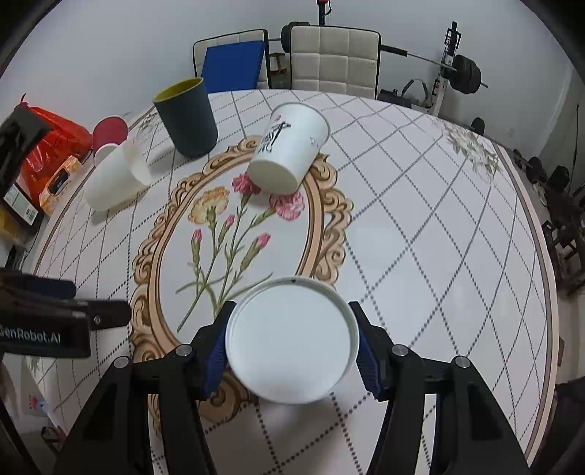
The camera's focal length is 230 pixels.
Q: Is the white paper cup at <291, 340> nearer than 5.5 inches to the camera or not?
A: yes
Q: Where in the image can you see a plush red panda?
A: I don't see any plush red panda in this image.
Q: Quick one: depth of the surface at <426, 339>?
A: 6.1 inches.
